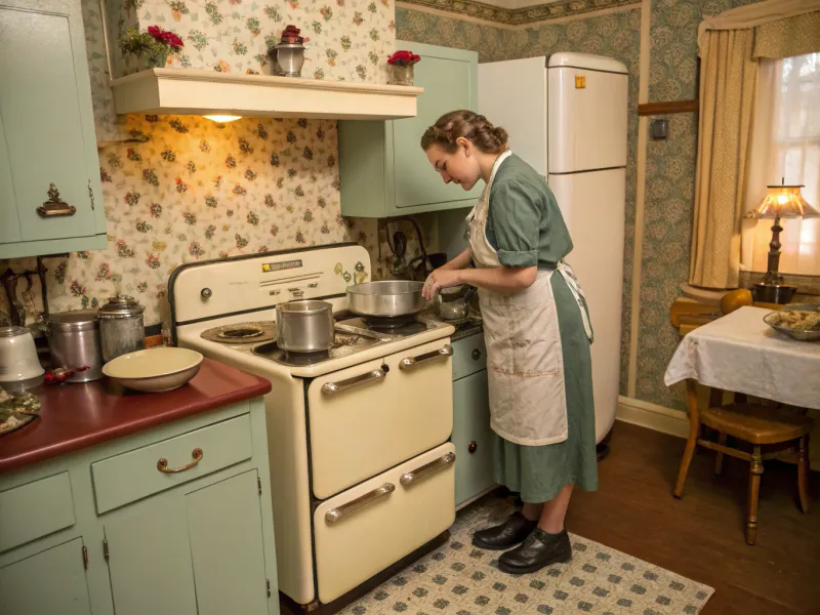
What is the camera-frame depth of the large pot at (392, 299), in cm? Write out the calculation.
Edge pixels: (347, 305), (426, 301)
Real size across the view ≈ 27.8 cm
Apparent size = sqrt((426 - 347)^2 + (305 - 301)^2) = 79 px
Focal length ≈ 680 px
Depth = focal length * real size / apparent size = 680 * 27.8 / 79 = 239.3 cm
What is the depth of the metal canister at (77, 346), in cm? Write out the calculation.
Edge pixels: (74, 310), (74, 383)
Real size across the view ≈ 20.4 cm
Apparent size = 383 - 310 = 73 px
Depth = focal length * real size / apparent size = 680 * 20.4 / 73 = 190.0 cm
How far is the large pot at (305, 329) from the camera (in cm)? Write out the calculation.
Edge pixels: (276, 327), (334, 327)
Real size across the view ≈ 17.5 cm
Apparent size = 334 - 276 = 58 px
Depth = focal length * real size / apparent size = 680 * 17.5 / 58 = 205.2 cm
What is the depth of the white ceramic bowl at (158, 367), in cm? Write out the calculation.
Edge pixels: (101, 370), (203, 361)
Real size across the view ≈ 27.5 cm
Apparent size = sqrt((203 - 101)^2 + (370 - 361)^2) = 102 px
Depth = focal length * real size / apparent size = 680 * 27.5 / 102 = 183.3 cm
